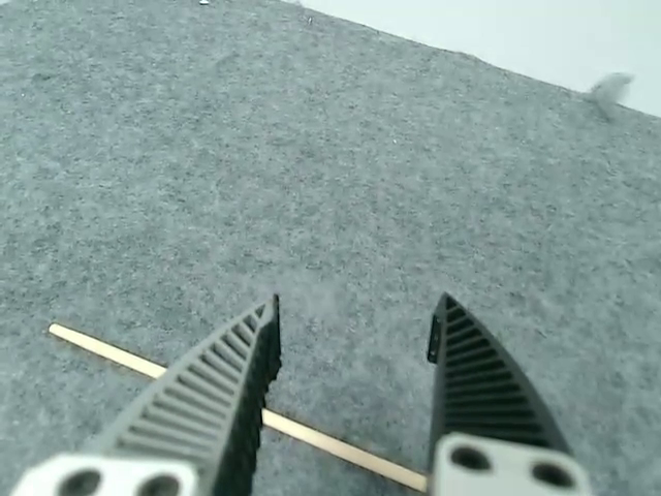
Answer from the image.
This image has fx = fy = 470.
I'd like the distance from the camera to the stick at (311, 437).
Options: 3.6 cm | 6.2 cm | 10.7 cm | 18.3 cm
18.3 cm

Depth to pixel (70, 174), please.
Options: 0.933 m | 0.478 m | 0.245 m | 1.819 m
0.245 m

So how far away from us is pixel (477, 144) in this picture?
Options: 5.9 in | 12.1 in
12.1 in

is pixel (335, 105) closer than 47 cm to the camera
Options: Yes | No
Yes

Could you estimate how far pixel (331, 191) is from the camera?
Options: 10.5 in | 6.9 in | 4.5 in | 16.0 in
10.5 in

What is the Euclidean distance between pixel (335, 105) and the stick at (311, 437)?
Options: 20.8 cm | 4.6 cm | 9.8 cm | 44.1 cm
20.8 cm

